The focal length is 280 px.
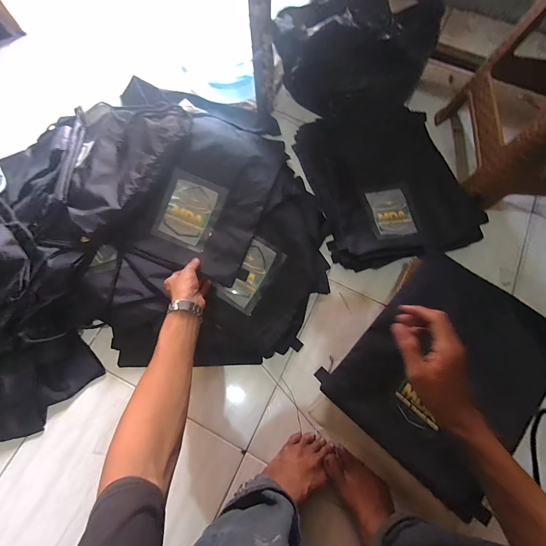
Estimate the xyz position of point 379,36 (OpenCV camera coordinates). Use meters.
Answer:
(0.239, -0.533, 0.629)

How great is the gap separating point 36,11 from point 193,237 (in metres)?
0.869

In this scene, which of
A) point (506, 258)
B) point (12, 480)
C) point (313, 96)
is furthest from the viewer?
point (313, 96)

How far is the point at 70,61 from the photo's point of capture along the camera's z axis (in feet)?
2.852

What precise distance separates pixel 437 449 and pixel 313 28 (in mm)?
848

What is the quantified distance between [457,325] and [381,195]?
1.133ft

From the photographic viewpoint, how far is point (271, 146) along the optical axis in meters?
0.693

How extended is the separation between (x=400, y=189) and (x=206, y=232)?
48.7 cm

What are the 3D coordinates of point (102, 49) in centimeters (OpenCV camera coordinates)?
(-53.9, -70.5, 88.2)

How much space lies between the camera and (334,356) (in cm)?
59.2

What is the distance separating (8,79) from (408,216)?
120.8 cm

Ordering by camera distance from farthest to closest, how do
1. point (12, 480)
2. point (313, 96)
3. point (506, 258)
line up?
point (313, 96) → point (506, 258) → point (12, 480)

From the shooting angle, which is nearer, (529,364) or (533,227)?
(529,364)

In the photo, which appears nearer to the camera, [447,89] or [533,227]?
[533,227]

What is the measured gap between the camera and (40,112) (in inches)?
33.83

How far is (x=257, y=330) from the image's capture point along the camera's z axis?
588mm

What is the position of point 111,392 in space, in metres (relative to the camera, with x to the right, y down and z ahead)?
(-0.325, 0.240, 0.562)

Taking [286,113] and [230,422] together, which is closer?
[230,422]

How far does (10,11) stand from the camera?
0.785 m

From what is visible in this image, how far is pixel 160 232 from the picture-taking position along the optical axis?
0.605m

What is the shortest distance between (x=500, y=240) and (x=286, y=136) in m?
0.574

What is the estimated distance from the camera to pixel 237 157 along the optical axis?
0.608 metres

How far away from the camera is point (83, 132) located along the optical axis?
2.197 feet
